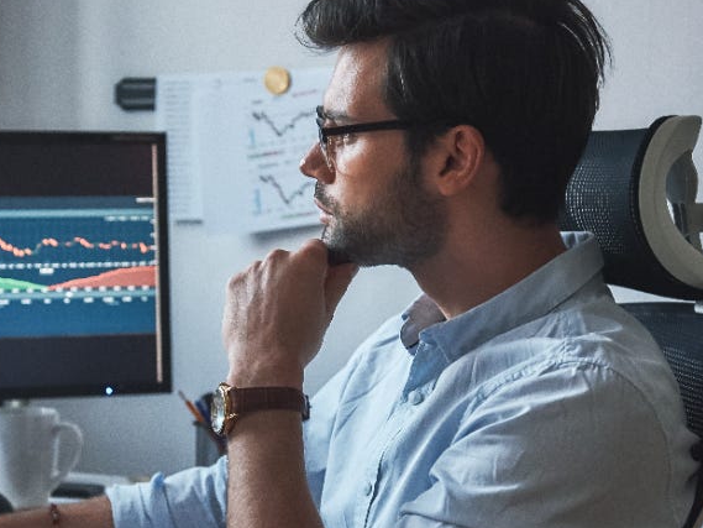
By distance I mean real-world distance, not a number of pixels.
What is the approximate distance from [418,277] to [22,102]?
3.95ft

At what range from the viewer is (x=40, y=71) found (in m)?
2.32

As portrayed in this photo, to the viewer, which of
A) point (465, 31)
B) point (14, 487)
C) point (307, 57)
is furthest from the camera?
point (307, 57)

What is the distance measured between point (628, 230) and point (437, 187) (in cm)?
18

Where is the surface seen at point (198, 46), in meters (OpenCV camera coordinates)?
(-0.25, -0.35, 2.18)

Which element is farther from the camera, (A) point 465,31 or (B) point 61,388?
(B) point 61,388

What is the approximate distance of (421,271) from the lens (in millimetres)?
1350

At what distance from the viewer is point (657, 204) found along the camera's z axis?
1.21 meters

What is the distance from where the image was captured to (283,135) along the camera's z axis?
6.95 feet

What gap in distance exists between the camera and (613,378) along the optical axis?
111 centimetres

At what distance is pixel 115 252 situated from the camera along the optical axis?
1909 mm

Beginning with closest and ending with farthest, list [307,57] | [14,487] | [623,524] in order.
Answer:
[623,524], [14,487], [307,57]

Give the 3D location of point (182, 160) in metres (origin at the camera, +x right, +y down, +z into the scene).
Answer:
(-0.28, -0.17, 2.20)

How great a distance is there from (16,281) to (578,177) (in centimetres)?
88

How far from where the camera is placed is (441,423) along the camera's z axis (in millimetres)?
1215

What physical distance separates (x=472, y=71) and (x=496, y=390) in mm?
296

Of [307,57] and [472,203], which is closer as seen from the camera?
[472,203]

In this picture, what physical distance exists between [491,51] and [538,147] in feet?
0.33

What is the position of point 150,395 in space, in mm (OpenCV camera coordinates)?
(-322, 210, 2142)

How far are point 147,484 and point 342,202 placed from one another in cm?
40

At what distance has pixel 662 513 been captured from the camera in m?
1.09

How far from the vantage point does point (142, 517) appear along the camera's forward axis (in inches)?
57.2

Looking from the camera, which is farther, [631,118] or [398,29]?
[631,118]
